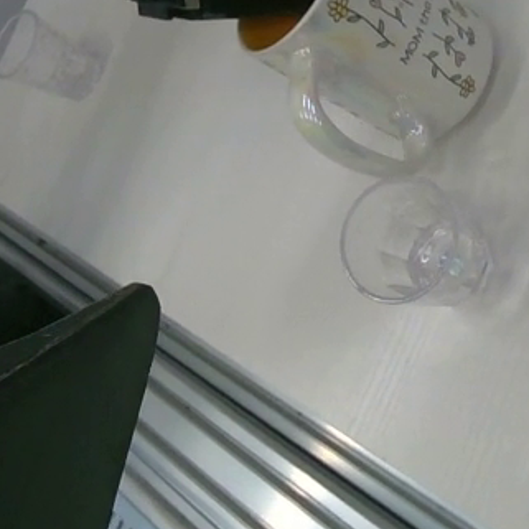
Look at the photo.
From the fingertips, how far forward (along the gripper axis) is the mug? Roughly is fine.
=> 190mm
Which side of the fingers is the mug on, and how far over? Roughly is fine.
=> right: 17mm
